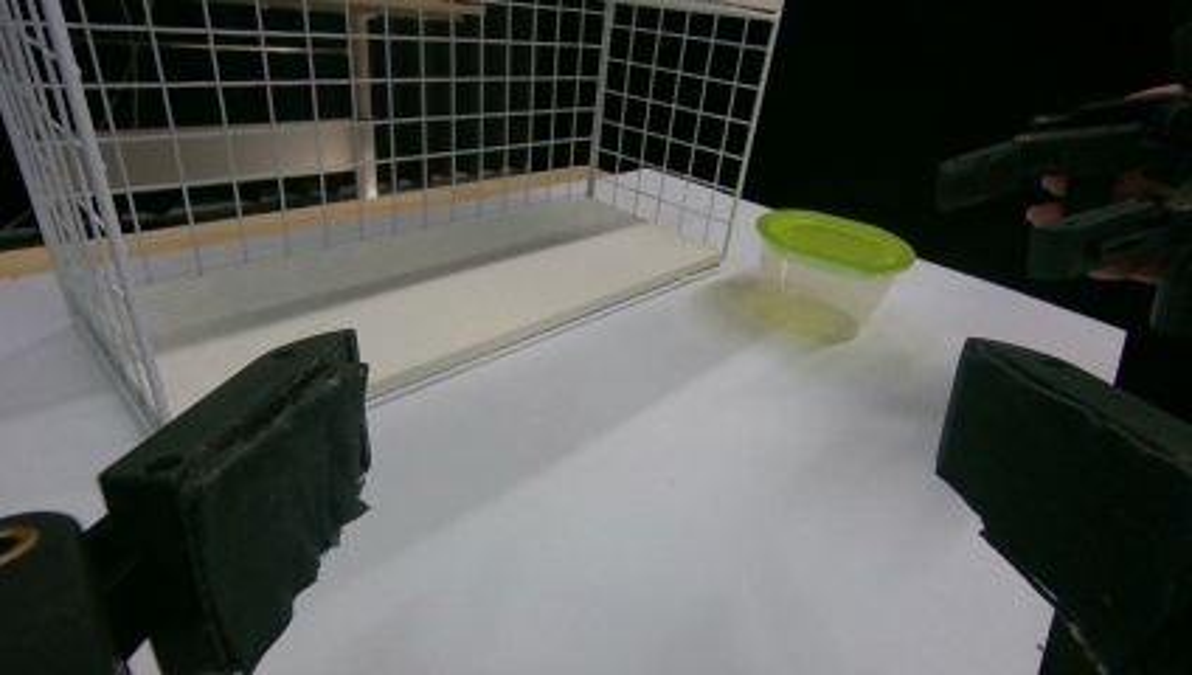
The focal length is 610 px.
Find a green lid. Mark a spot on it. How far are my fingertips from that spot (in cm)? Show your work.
Where the fingertips would meet: pixel (648, 378), depth: about 11.4 cm
Green lid: pixel (856, 246), depth: about 43.0 cm
Ahead = object depth - fingertip depth = 43.0 - 11.4 = 31.6 cm
Right of the fingertips: about 17.4 cm
Down from the fingertips: about -7.3 cm
Total distance = sqrt(ahead^2 + right^2 + down^2) = sqrt(31.6^2 + 17.4^2 + (-7.3)^2) = 36.8 cm
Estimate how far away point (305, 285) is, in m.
0.360
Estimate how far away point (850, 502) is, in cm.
27.8
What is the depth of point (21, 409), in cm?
26.3
